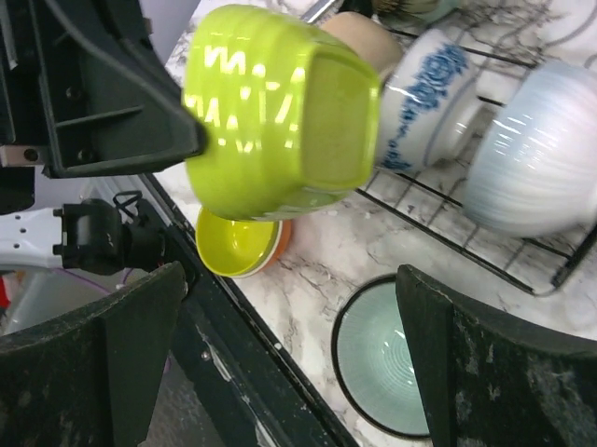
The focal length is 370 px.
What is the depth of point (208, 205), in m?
0.167
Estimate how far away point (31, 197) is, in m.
0.282
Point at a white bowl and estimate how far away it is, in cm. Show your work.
Pixel: (432, 106)
Opposite edges: (424, 166), (439, 30)
Size in the image = √((439 − 424)² + (166 − 30)²) = 137 px
Real size ≈ 9.9 cm
Depth = focal length × real size ÷ size in the image = 370 × 9.9 ÷ 137 = 26.7 cm
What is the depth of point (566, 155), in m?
0.200
